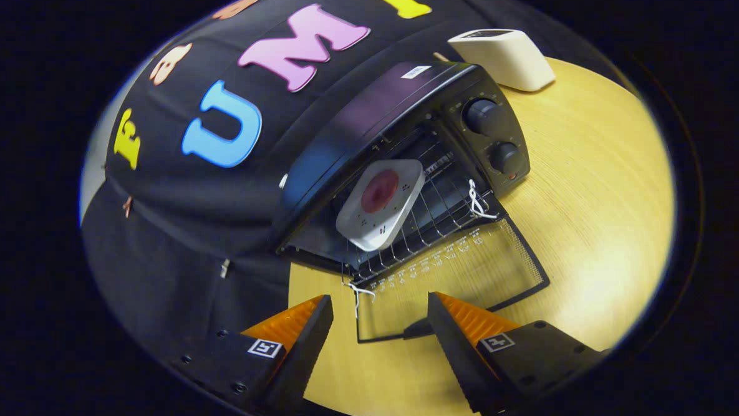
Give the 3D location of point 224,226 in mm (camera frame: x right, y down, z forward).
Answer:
(-664, 87, 758)

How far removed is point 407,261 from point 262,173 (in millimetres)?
661

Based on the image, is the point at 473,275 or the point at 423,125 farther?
the point at 473,275

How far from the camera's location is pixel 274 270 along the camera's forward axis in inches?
34.78

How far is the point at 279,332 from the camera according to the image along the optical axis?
8.3 centimetres

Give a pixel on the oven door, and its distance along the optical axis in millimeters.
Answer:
(456, 280), 227 millimeters

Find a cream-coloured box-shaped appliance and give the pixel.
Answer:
(506, 59)

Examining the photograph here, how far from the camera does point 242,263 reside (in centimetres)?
78.7

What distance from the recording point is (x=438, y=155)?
309 millimetres

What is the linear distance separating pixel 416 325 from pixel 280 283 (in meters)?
0.854

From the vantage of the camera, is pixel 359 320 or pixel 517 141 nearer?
pixel 517 141

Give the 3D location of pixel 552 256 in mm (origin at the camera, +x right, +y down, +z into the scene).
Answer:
(199, 59, 150)

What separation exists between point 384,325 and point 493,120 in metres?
0.328

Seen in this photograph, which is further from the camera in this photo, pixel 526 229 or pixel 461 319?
pixel 526 229

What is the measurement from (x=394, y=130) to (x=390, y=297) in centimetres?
26.4

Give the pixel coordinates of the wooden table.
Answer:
[599,187]

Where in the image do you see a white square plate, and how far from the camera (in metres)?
(365, 224), 0.298 metres

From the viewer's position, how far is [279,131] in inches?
24.14

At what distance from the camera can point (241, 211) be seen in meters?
0.766

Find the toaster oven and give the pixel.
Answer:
[406, 149]

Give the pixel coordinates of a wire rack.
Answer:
[431, 221]

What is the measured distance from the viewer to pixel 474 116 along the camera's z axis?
0.454 ft

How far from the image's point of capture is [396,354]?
215 millimetres
